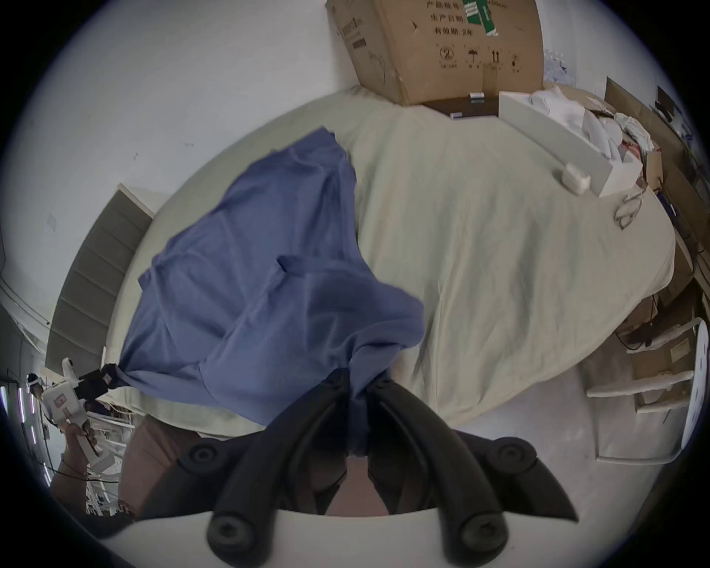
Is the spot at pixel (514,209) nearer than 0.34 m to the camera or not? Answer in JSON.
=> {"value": true}
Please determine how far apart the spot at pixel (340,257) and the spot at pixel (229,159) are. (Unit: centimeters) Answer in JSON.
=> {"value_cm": 77.3}
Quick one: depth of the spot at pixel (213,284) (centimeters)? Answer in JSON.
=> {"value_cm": 28.2}
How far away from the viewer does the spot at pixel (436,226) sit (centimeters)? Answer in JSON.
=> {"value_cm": 20.0}
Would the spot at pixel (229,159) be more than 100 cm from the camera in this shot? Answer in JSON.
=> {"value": false}
